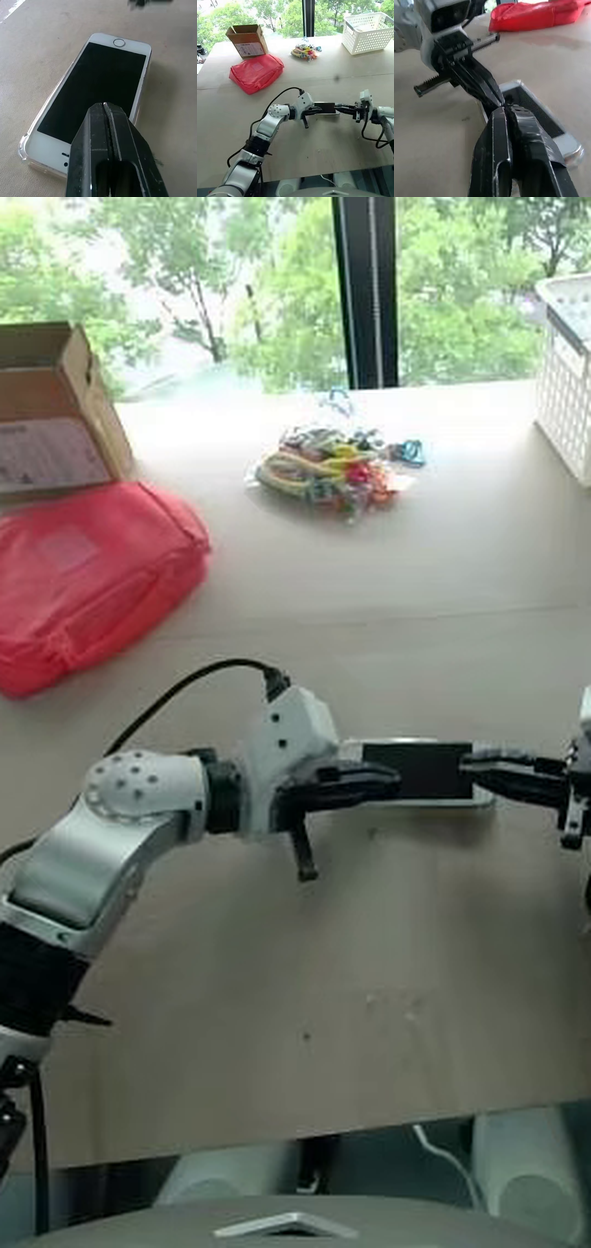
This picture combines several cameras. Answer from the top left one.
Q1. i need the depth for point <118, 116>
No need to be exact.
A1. 3 inches

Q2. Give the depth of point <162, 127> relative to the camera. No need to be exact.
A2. 5 inches

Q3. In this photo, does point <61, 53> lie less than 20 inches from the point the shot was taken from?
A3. yes

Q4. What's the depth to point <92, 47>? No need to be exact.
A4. 6 inches

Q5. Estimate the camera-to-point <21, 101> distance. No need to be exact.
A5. 5 inches

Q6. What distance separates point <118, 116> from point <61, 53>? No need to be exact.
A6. 5 inches

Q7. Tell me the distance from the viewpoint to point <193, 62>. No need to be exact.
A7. 7 inches

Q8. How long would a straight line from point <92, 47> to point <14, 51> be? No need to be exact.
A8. 3 inches

